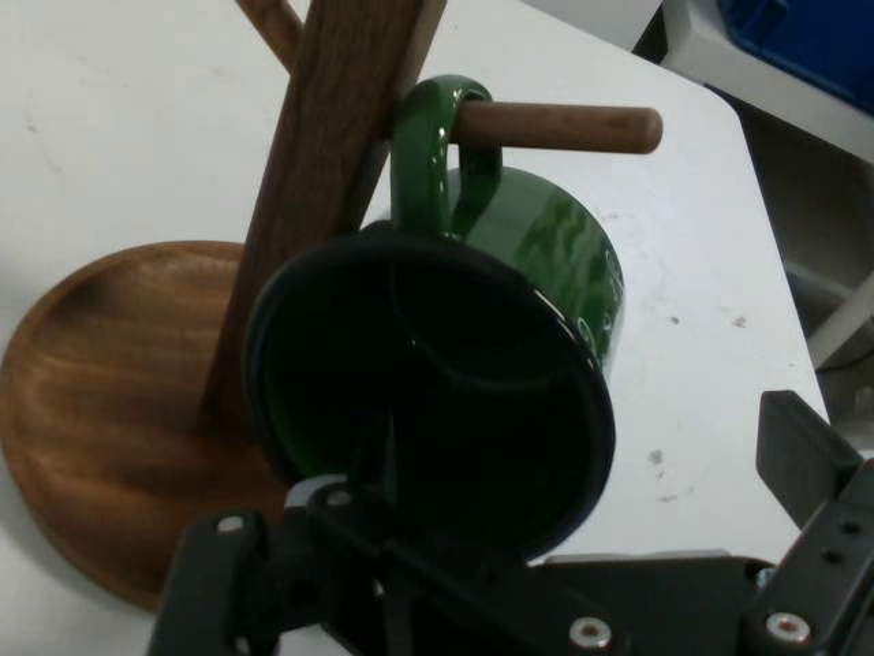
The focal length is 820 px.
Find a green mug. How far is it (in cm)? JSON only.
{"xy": [429, 349], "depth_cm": 24.4}
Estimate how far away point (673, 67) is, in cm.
106.9
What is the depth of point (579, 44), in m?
0.63
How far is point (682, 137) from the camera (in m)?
0.59
